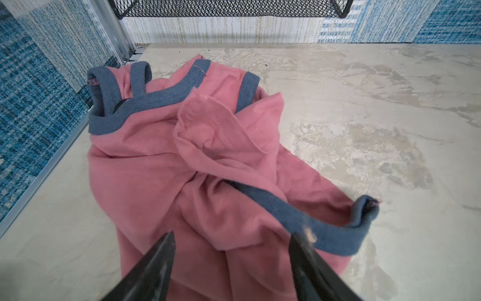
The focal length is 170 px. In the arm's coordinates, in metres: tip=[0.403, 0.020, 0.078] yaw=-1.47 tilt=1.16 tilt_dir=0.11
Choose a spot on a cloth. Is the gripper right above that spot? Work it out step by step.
Cloth: at (194, 170)
Going straight down, the gripper lands at: (233, 261)
Error right in the picture ~ -0.030 m
Error up in the picture ~ 0.056 m
Picture right, in the arm's axes = (cos(yaw), sin(yaw)) = (cos(-1.47), sin(-1.47)) = (0.101, -0.995)
Picture up, in the arm's axes = (-sin(yaw), cos(yaw)) = (0.995, 0.101)
Move = error right * picture right + error up * picture up = -0.030 * (0.101, -0.995) + 0.056 * (0.995, 0.101) = (0.053, 0.036) m
Goal = tip + move = (0.403, 0.020) + (0.053, 0.036) = (0.456, 0.056) m
Length of the move = sqrt(0.053**2 + 0.036**2) = 0.064 m
Lined up (within 0.02 m)? 0.064 >= 0.02, so no
